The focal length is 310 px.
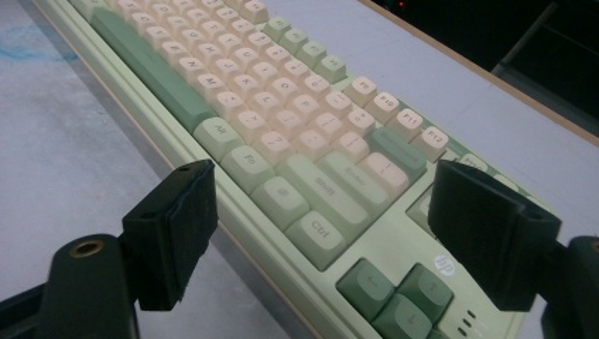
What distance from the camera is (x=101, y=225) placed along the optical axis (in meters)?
0.136

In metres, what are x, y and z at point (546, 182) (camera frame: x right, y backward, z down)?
(0.212, -0.261, 0.012)

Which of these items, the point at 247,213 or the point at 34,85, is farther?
the point at 34,85

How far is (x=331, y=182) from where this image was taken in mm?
151

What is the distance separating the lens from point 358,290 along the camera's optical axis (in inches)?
4.71

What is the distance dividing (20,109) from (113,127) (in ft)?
0.154

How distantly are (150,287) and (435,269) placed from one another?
12.1cm

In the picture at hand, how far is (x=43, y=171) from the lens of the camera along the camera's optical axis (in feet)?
0.475

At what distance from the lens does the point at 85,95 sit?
7.23 inches

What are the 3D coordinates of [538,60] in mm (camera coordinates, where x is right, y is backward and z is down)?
(1034, -1313, -472)

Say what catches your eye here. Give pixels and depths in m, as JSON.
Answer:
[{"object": "keyboard", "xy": [283, 133], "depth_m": 0.168}]

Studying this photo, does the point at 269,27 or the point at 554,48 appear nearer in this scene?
the point at 269,27

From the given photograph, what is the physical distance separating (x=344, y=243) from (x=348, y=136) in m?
0.067

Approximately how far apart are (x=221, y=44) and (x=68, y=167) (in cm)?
11.8

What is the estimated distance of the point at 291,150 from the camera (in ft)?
0.524

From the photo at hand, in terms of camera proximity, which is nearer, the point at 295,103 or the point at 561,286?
the point at 561,286

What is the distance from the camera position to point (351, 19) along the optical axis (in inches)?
15.41

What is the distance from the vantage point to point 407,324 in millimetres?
114
